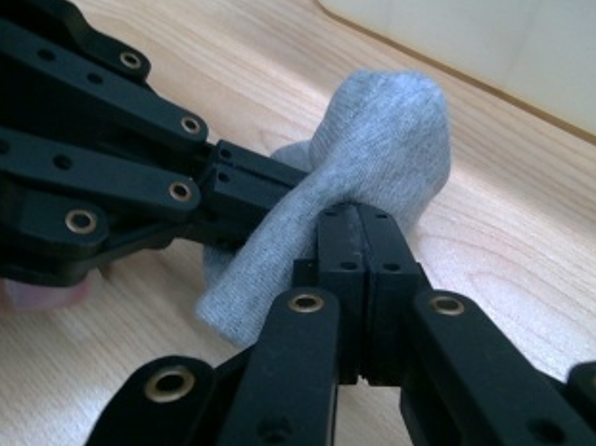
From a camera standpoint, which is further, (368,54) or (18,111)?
(368,54)

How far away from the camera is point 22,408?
0.122 metres

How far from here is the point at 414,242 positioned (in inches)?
5.59

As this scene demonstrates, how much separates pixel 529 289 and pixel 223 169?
0.104 metres

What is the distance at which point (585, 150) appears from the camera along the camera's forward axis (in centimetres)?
15.8

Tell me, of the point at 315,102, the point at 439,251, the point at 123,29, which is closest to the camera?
the point at 439,251

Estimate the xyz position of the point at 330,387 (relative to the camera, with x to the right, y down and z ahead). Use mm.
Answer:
(4, 20, 51)

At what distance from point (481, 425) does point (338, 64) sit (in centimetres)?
17.1

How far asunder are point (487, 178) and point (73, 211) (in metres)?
0.137

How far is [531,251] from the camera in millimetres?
138

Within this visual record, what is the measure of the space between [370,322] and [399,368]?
0.010 meters

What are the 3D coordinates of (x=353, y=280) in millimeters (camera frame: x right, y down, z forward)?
(10, 10, 72)

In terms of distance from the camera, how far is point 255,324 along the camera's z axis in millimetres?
90

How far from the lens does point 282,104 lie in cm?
17.8

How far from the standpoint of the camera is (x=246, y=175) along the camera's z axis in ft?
0.326

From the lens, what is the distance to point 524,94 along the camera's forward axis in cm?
16.3

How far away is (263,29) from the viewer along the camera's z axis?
0.203 metres

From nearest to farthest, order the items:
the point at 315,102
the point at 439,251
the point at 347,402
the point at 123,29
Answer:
1. the point at 347,402
2. the point at 439,251
3. the point at 315,102
4. the point at 123,29

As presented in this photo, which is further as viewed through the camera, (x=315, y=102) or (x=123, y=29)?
(x=123, y=29)

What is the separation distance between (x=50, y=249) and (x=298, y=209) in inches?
1.83

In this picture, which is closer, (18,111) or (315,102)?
(18,111)

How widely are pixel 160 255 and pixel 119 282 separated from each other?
0.60 inches

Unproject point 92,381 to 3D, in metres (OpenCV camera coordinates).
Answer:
(-0.060, 0.047, 0.125)
